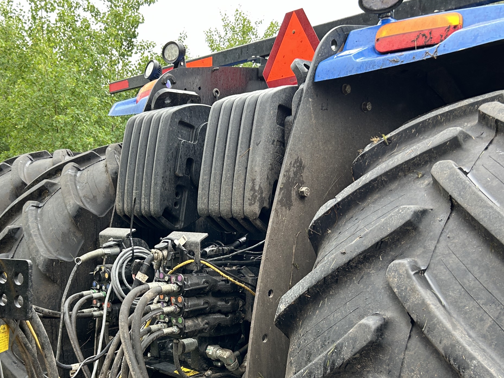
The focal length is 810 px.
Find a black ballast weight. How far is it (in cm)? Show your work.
Position in the image: (162, 166)
Endpoints: (148, 225), (178, 106)
Size in pixels = √((178 - 148)² + (225 - 106)²) = 123 px
True size ≈ 45.2 cm
Depth = focal length × true size / size in pixels = 810 × 45.2 / 123 = 297.7 cm
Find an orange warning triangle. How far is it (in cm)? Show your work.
Position in the image: (290, 49)
Endpoints: (273, 87), (303, 10)
Size in pixels = √((303 - 273)² + (87 - 10)²) = 83 px
True size ≈ 35.2 cm
Depth = focal length × true size / size in pixels = 810 × 35.2 / 83 = 343.5 cm
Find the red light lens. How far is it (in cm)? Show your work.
Position in the image: (417, 32)
Endpoints: (375, 42), (461, 20)
Size in pixels = √((461 - 375)² + (42 - 20)²) = 89 px
True size ≈ 25.0 cm
Depth = focal length × true size / size in pixels = 810 × 25.0 / 89 = 227.5 cm
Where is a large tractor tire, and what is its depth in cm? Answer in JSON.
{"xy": [32, 231], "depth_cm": 310.8}
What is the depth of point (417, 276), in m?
1.931
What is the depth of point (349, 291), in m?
2.048
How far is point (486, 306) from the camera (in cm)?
186.2
